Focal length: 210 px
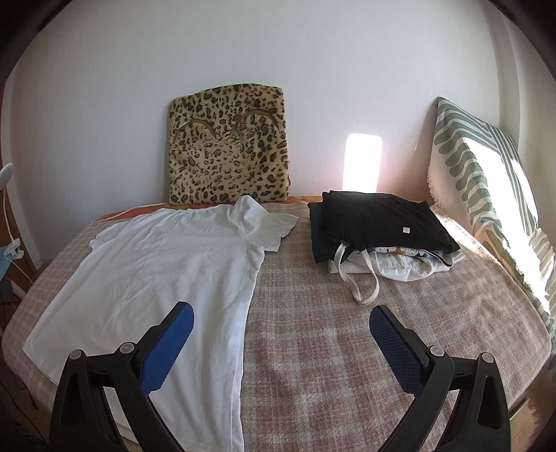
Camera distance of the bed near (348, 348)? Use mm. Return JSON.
{"estimate_mm": 218}

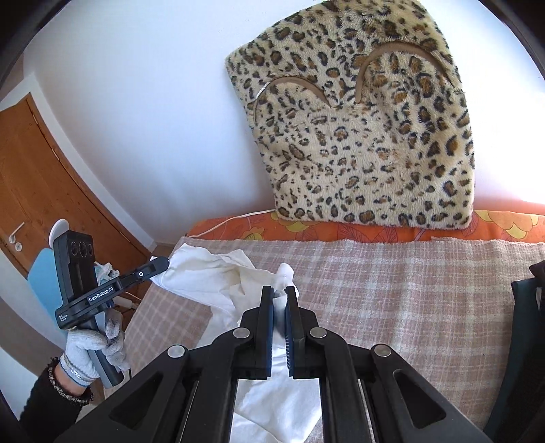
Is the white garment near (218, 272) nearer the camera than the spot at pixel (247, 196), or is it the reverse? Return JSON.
{"estimate": "white garment near (218, 272)"}

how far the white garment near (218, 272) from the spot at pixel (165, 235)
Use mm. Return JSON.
{"estimate_mm": 1345}

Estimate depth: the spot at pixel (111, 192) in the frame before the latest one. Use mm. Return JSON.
{"estimate_mm": 670}

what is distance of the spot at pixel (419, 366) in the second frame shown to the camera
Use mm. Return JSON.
{"estimate_mm": 149}

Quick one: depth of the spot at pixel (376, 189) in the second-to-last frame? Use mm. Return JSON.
{"estimate_mm": 712}

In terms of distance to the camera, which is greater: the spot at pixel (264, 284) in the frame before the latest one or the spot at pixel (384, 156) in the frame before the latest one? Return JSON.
{"estimate": "spot at pixel (384, 156) in the frame before the latest one"}

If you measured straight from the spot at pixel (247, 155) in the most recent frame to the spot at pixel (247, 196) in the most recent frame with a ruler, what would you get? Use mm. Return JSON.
{"estimate_mm": 150}

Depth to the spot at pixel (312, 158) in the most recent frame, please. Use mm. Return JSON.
{"estimate_mm": 321}

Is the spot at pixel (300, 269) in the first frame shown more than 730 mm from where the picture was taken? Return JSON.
{"estimate": false}

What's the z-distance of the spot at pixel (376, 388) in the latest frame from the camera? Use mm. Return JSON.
{"estimate_mm": 49}

